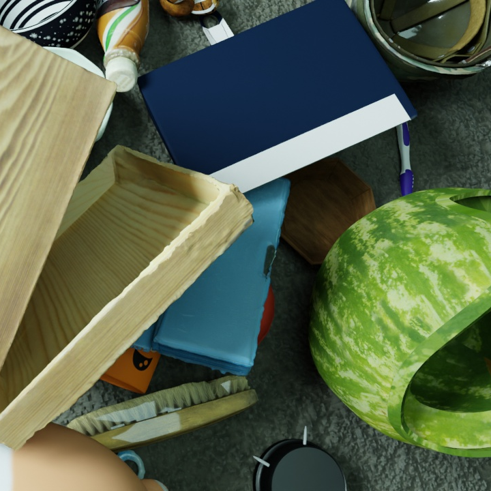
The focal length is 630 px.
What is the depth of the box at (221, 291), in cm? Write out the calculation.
Edge pixels: (278, 178), (224, 373)
True span across the line of sight ≈ 19.5 cm
Apparent span = √((278 − 224)² + (373 − 178)²) = 202 px
Distance from the camera = focal length × true span ÷ apparent span = 630 × 19.5 ÷ 202 = 60.8 cm
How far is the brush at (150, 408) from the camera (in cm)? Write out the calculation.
Edge pixels: (77, 431), (247, 380)
True span across the line of sight ≈ 17.4 cm
Apparent span = √((247 − 77)² + (431 − 380)²) = 177 px
Distance from the camera = focal length × true span ÷ apparent span = 630 × 17.4 ÷ 177 = 61.9 cm
